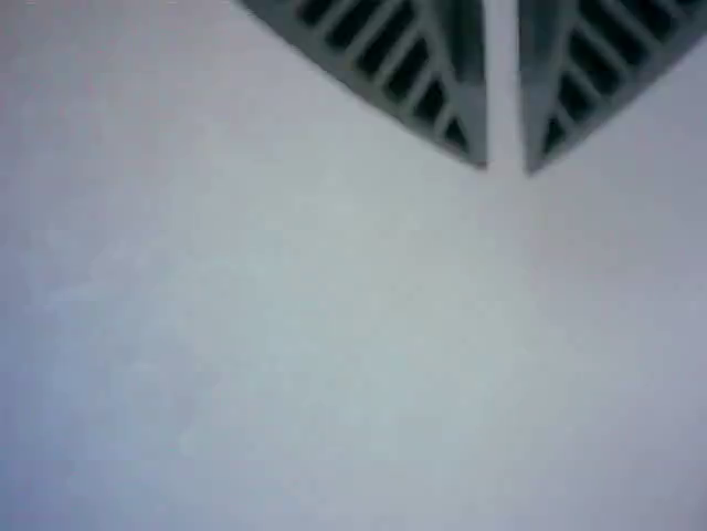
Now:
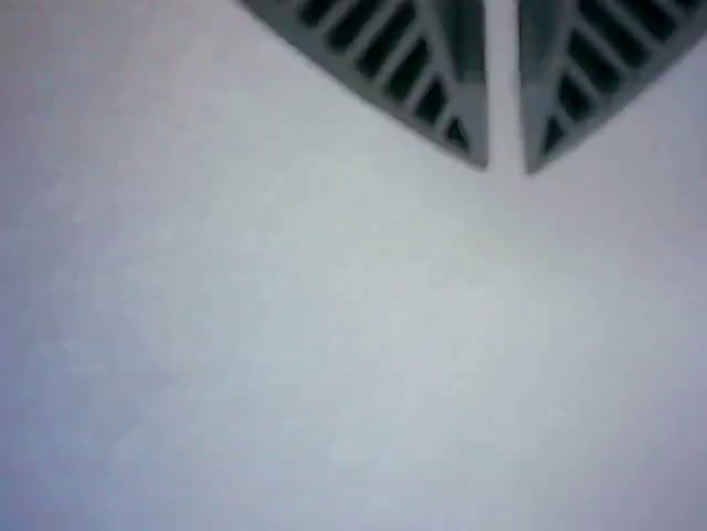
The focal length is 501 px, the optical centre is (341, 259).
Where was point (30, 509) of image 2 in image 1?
[160, 484]
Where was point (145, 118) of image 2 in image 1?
[193, 192]
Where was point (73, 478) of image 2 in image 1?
[186, 458]
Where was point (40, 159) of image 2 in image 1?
[124, 235]
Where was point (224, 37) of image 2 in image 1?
[241, 119]
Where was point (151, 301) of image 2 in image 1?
[220, 326]
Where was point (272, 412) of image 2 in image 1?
[318, 394]
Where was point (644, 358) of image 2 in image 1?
[592, 317]
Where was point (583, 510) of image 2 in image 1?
[557, 436]
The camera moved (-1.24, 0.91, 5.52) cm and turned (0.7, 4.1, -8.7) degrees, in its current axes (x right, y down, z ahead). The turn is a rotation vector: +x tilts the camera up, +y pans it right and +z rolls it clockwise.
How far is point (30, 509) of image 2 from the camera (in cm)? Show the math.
Same point in image 1: (160, 484)
Lens distortion: small
Corrected for the turn = (160, 484) rotated by (-0.7, -4.1, 8.7) degrees = (83, 465)
Shift in x = 83 - 30 = 53 px
Pixels from centre = 83 - 341 = -258 px
Depth = (focal length * move right - pixels from centre * move ahead) / shift = (501 * (-1.24) - (-258) * 5.52) / 53 = (-621.24 - (-1424.16)) / 53 = 802.92 / 53 = 15.1 cm
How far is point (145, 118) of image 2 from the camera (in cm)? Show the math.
Same point in image 1: (193, 192)
Lens distortion: small
Corrected for the turn = (193, 192) rotated by (-0.7, -4.1, 8.7) degrees = (165, 172)
Shift in y = 172 - 118 = 54 px
Pixels from centre = 172 - 259 = -87 px
Depth = (focal length * move down - pixels from centre * move ahead) / shift = (501 * 0.91 - (-87) * 5.52) / 54 = (455.91 - (-480.24)) / 54 = 936.15 / 54 = 17.3 cm
